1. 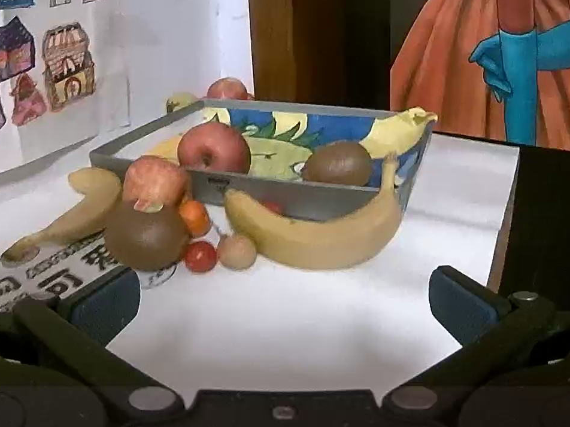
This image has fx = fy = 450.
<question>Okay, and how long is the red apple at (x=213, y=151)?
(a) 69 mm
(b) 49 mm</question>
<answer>(a) 69 mm</answer>
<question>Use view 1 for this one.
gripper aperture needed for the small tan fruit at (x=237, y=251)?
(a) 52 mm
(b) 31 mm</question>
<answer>(b) 31 mm</answer>
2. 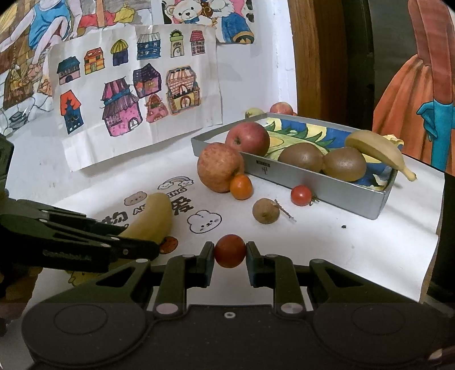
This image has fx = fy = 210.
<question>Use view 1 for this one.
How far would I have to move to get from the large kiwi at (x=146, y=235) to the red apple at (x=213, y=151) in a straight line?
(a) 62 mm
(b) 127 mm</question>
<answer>(b) 127 mm</answer>
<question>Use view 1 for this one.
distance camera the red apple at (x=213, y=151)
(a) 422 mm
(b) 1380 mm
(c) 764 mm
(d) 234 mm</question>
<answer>(a) 422 mm</answer>
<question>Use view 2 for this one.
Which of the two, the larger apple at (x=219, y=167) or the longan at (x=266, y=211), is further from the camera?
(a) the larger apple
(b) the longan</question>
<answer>(a) the larger apple</answer>
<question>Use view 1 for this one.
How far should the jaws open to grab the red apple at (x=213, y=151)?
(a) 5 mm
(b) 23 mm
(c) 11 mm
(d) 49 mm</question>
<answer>(d) 49 mm</answer>
